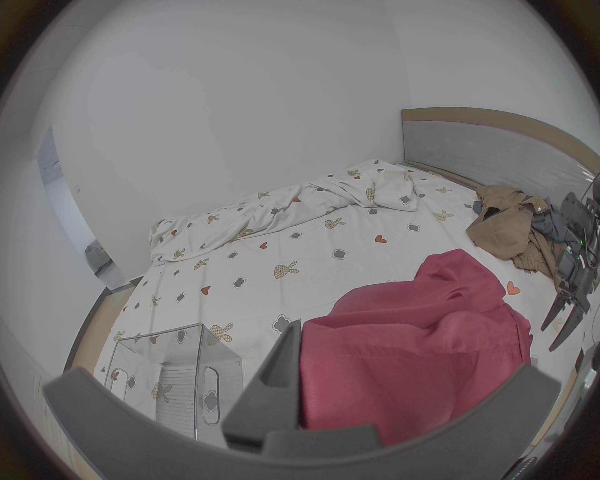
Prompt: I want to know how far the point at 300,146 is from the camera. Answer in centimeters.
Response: Around 93.6cm.

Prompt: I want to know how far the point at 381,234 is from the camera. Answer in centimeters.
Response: Around 51.9cm.

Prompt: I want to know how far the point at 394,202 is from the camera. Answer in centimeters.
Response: Around 59.2cm.

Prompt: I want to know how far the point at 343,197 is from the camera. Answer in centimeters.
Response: Around 72.4cm.

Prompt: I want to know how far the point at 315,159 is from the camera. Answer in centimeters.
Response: Around 98.8cm.

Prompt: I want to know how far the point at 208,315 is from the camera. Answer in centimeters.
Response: Around 42.3cm.

